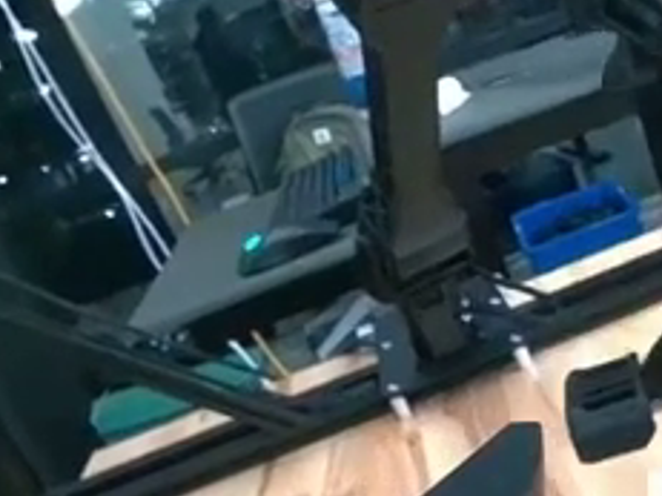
closest to lens, point (121,93) or point (121,488) ... point (121,488)
Euclidean distance point (7,488) to point (87,483) ... 69 millimetres
camera depth of point (236,78) ... 3715 millimetres
point (276,336) depth value ... 1087 millimetres
depth of point (7,488) ... 787 millimetres
point (87,483) z distance from camera ... 838 millimetres
point (84,225) camera range ... 3803 millimetres
